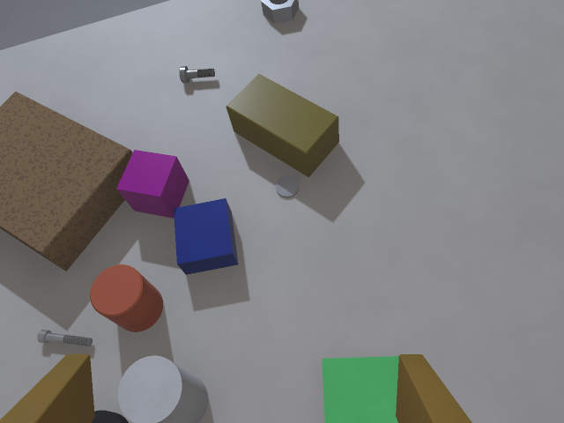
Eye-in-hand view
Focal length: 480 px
[request] Say the depth of the bolt @ (63, 338). (Unit: cm) Roughly is fine. Number only.
[reply] 35
[request] the tile @ (360, 389) vs the spot at (304, 267), which is further away
[reply] spot at (304, 267)
[request] how far between the cube @ (153, 183) and the tile @ (360, 389)
(Unit: cm) Roughly is fine. Number only.
[reply] 21
